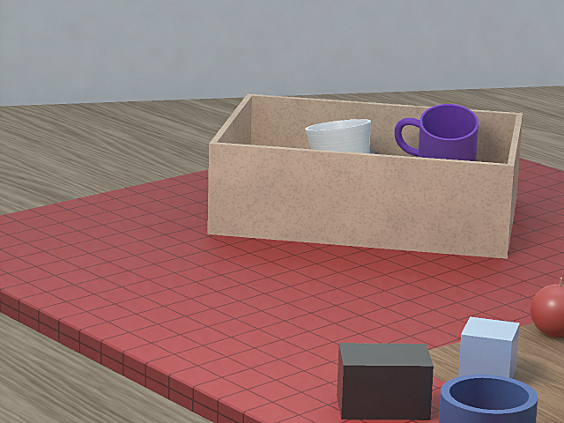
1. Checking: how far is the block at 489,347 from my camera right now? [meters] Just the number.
1.86
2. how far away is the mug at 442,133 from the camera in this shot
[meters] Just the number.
2.41
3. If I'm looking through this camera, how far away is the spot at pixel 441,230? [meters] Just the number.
2.25
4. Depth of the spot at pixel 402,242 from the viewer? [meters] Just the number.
2.27
